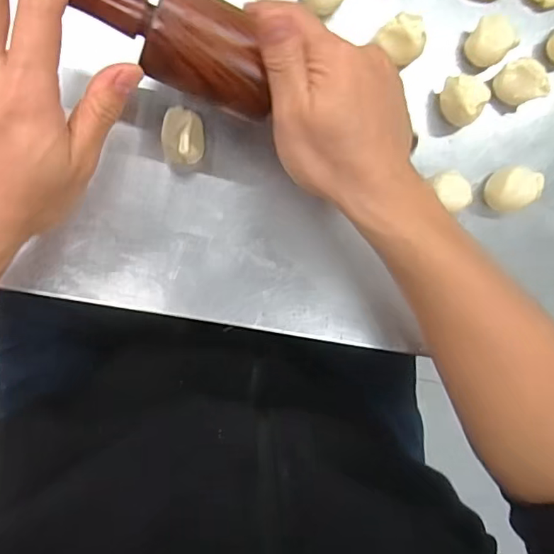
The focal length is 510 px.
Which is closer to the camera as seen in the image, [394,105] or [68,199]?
[68,199]

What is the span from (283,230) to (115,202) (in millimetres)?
130

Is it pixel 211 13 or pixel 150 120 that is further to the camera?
pixel 150 120

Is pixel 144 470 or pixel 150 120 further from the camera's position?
pixel 150 120

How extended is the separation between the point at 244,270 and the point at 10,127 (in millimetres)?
203

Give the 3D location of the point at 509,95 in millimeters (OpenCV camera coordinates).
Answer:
(179, -143, 422)

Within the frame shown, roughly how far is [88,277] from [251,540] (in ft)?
0.743

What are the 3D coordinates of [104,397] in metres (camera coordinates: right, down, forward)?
(-0.136, 0.094, 0.390)

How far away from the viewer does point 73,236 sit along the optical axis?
14.93 inches

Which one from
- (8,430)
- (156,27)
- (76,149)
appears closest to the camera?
(76,149)

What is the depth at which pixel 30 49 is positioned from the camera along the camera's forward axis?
233 millimetres

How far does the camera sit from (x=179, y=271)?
1.273 ft

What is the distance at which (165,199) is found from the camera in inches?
15.16

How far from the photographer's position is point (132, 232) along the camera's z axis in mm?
383

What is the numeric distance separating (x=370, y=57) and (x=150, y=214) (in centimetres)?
18.8

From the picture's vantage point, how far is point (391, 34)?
395 millimetres

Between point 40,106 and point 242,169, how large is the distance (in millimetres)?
175

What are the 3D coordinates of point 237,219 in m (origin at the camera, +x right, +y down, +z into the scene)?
(-0.032, -0.044, 0.395)

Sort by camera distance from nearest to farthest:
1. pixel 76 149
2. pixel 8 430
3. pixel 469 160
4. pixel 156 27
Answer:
pixel 76 149 < pixel 156 27 < pixel 8 430 < pixel 469 160

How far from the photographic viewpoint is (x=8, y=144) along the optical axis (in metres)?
0.241

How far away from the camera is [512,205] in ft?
1.351

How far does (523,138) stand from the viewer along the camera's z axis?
44.1 centimetres

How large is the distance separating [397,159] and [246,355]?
0.210m
